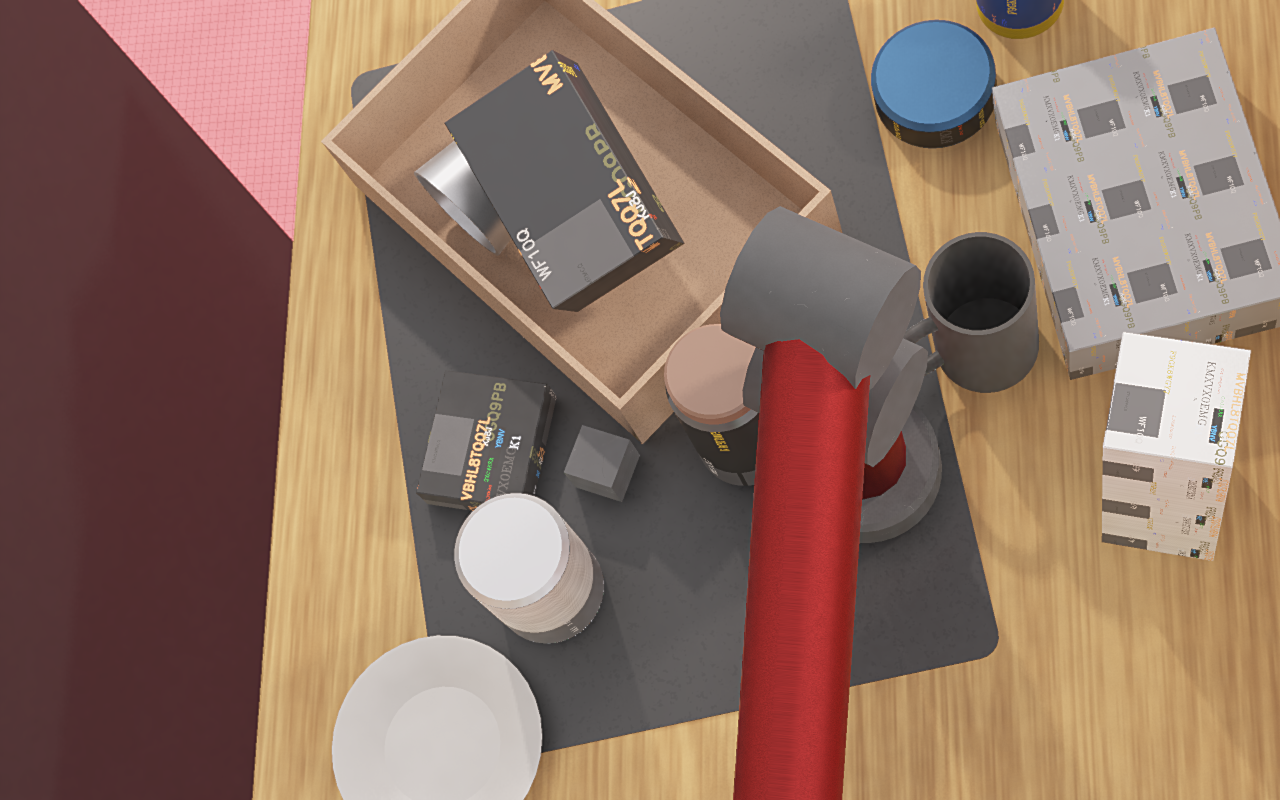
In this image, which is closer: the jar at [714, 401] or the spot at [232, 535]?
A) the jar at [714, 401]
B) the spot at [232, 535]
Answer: A
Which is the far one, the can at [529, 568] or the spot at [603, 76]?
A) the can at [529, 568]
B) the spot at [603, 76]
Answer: B
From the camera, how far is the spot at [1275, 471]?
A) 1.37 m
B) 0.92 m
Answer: A
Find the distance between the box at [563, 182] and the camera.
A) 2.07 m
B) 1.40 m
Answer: B
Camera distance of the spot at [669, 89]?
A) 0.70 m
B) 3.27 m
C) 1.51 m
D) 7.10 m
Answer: C
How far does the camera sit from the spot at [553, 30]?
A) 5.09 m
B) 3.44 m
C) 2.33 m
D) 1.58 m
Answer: D
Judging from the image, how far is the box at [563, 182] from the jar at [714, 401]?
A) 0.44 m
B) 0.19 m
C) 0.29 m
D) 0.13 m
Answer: B
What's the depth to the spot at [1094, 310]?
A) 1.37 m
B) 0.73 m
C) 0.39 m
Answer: A
